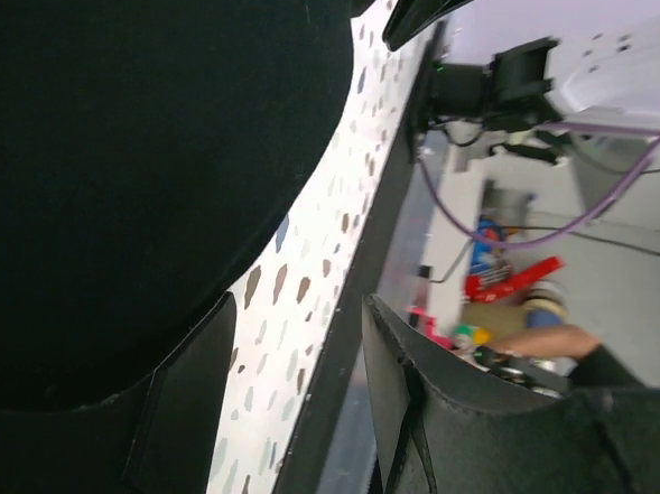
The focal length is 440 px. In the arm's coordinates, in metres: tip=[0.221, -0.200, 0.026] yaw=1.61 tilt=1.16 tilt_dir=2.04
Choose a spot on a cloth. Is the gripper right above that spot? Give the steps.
Cloth: at (121, 147)
Where the gripper would land: (232, 282)
Offset right in the picture ≈ -0.039 m
Offset up in the picture ≈ 0.060 m
Picture right, in the arm's axes = (cos(yaw), sin(yaw)) = (cos(1.61), sin(1.61)) = (-0.039, 0.999)
Picture up, in the arm's axes = (-sin(yaw), cos(yaw)) = (-0.999, -0.039)
Move = offset right * picture right + offset up * picture up = -0.039 * (-0.039, 0.999) + 0.060 * (-0.999, -0.039) = (-0.058, -0.041) m
New position = tip + move = (0.221, -0.200) + (-0.058, -0.041) = (0.163, -0.241) m
Length of the move = sqrt((-0.058)^2 + (-0.041)^2) = 0.071 m
Lined up (within 0.02 m)? 0.071 >= 0.02, so no
